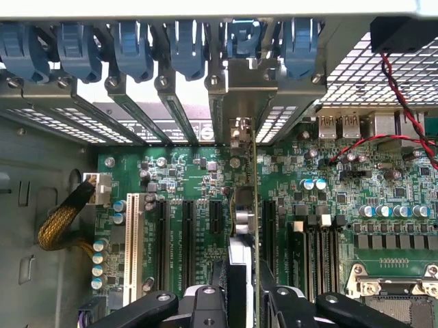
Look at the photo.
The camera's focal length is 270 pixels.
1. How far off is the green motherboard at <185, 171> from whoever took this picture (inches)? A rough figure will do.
9 in
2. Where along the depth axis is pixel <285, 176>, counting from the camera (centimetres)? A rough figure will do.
21 cm
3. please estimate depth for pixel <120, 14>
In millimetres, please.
68 mm
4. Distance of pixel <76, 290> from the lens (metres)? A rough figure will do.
0.20 m
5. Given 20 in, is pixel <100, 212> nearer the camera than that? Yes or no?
yes
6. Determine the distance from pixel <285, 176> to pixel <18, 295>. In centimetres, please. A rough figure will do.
19 cm
